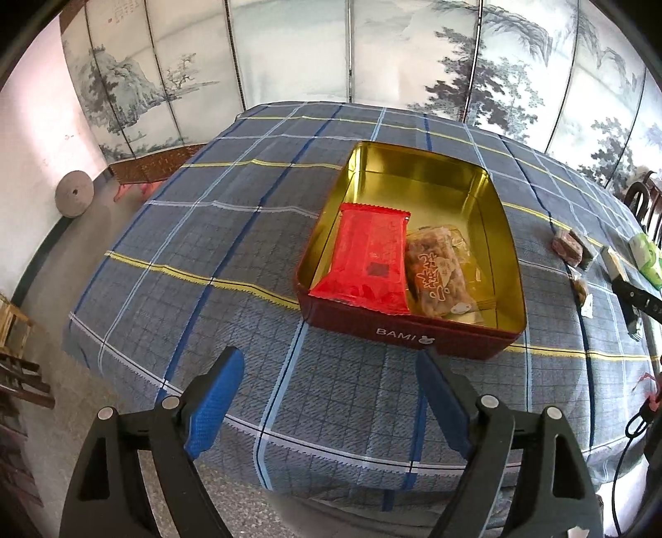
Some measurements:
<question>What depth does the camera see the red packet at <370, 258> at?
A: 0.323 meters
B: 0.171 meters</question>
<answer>B</answer>
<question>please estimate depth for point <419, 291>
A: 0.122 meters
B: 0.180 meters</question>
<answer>B</answer>
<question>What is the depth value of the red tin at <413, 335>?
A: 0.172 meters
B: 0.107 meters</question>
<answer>A</answer>
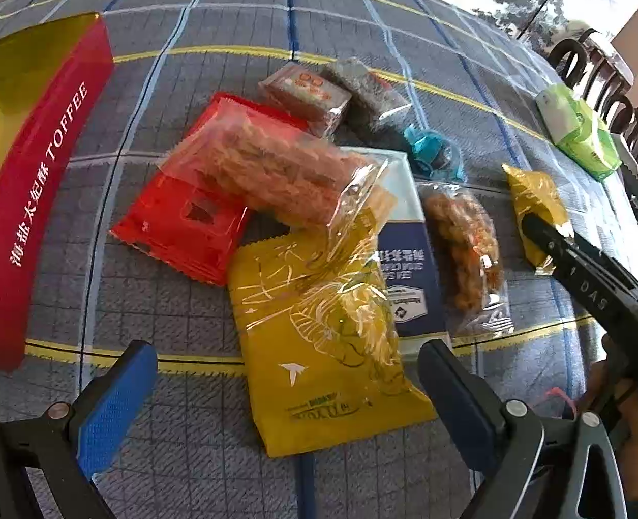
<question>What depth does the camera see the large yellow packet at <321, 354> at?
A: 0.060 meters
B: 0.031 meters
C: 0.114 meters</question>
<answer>C</answer>
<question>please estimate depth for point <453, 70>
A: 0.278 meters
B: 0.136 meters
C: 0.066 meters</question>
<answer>A</answer>
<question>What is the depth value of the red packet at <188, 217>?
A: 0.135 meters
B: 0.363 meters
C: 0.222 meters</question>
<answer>A</answer>
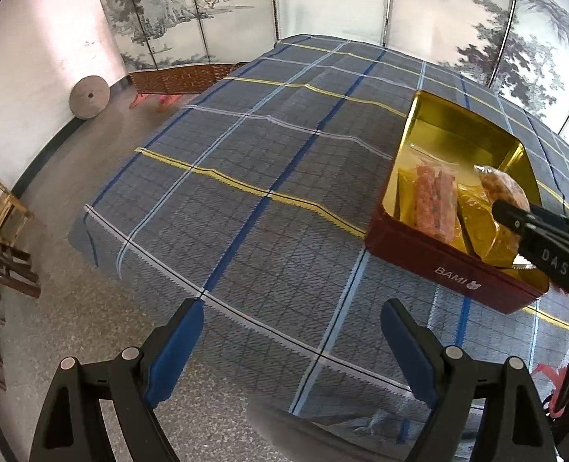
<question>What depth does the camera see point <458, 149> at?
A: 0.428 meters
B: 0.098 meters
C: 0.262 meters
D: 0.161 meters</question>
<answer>C</answer>
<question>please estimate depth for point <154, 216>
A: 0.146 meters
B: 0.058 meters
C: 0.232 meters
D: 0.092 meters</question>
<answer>C</answer>
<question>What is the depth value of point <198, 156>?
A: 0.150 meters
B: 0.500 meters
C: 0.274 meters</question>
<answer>C</answer>
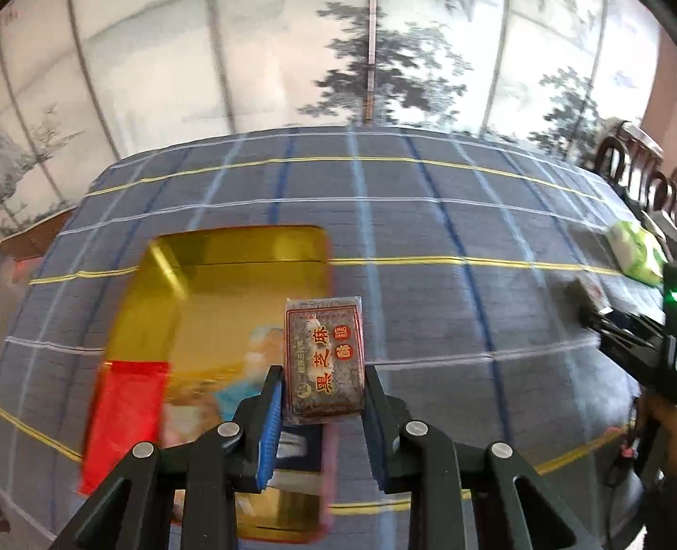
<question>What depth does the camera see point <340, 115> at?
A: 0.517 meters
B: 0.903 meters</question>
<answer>B</answer>
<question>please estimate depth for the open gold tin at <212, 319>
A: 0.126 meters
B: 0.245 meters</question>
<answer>B</answer>
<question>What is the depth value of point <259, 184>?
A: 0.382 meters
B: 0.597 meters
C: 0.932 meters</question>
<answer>A</answer>
